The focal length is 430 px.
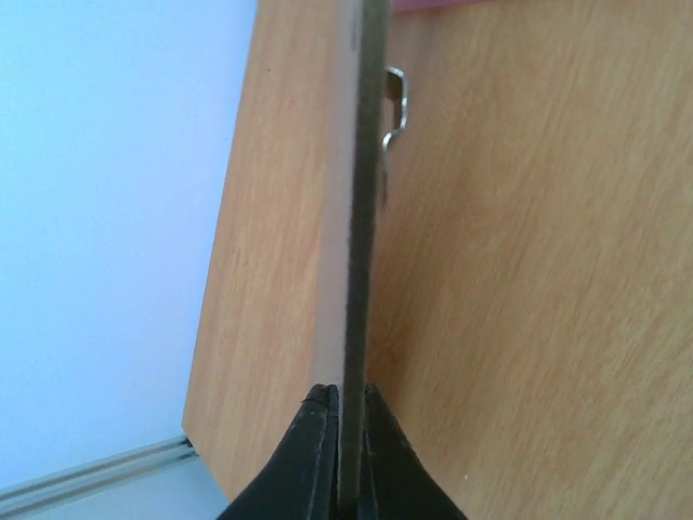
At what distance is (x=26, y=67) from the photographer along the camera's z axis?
388 millimetres

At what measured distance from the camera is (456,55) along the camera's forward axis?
0.983 ft

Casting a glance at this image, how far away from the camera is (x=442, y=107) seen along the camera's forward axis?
308mm

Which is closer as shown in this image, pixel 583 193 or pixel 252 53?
pixel 583 193

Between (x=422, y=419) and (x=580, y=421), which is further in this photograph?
(x=422, y=419)

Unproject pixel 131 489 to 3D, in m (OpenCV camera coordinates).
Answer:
(-0.294, 0.323, 0.583)

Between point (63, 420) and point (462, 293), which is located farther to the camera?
point (63, 420)

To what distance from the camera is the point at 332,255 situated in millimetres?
385

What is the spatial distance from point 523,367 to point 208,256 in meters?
0.445

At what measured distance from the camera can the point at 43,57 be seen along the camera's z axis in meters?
0.394

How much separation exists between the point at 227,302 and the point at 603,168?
0.433 m

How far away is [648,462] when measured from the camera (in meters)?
0.219

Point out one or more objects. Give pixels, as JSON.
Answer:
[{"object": "brown backing board", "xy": [363, 239]}, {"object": "metal hanger clip", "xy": [396, 107]}]

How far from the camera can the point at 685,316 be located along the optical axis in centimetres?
20.8

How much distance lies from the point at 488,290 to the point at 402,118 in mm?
146

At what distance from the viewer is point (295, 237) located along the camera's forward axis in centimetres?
43.5

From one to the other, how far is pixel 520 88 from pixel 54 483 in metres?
0.688

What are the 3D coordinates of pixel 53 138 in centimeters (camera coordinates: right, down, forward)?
(-29.0, -11.9, 42.0)
